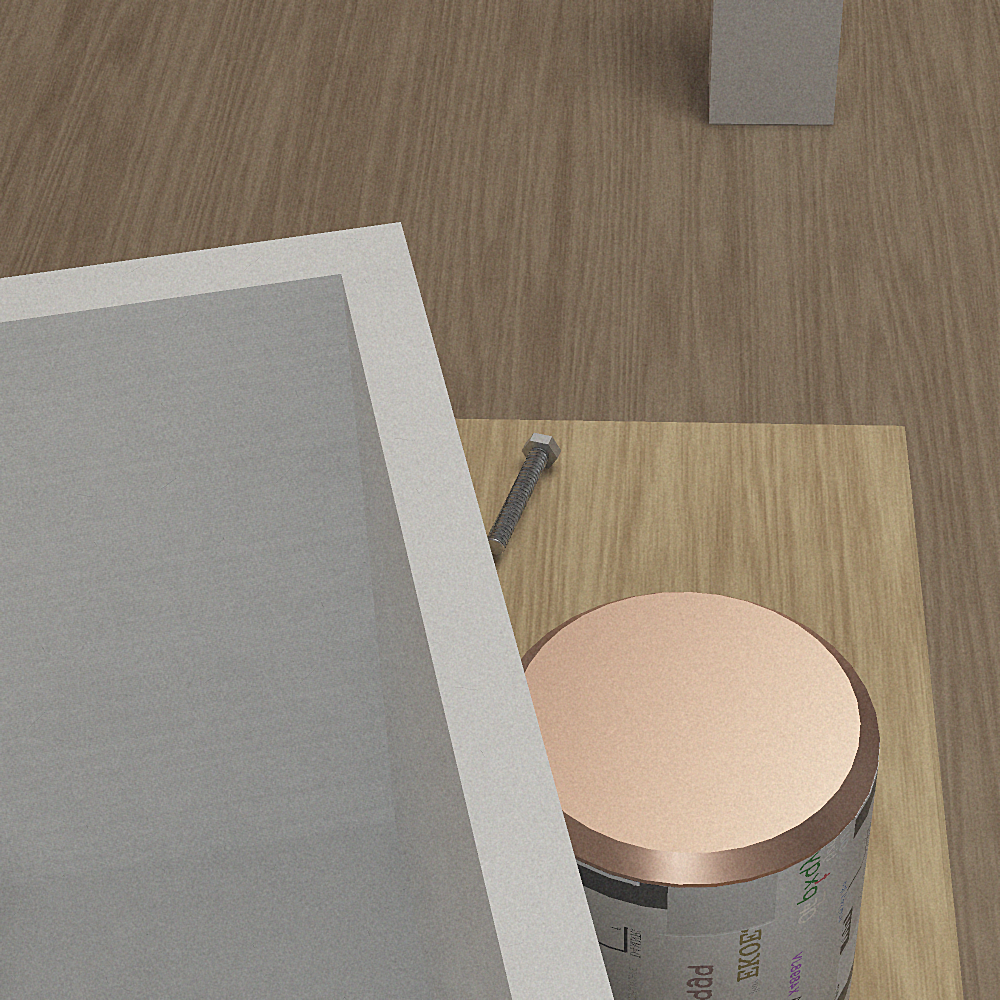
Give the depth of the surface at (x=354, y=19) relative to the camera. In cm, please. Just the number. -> 210.0
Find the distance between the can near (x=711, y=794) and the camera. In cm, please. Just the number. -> 42.4
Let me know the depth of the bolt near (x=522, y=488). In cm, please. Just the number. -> 63.7
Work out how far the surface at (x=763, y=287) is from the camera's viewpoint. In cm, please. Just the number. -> 179.3
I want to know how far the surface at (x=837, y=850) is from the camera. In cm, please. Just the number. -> 42.6
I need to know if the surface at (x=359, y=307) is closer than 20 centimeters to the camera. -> no
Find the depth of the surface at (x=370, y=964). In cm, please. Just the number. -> 52.8
